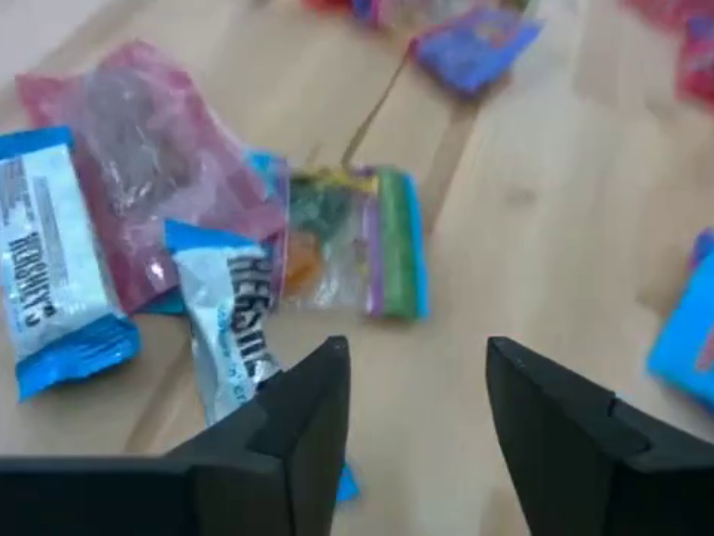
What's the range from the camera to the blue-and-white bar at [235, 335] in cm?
13.3

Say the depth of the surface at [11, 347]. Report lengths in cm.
14.2

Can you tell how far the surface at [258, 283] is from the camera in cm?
14.2

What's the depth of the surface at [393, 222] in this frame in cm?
18.3

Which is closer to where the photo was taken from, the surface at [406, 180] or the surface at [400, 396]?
surface at [400, 396]

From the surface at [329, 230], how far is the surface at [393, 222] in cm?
2.5

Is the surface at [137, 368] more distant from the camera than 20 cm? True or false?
false

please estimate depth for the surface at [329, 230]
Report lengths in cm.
17.6

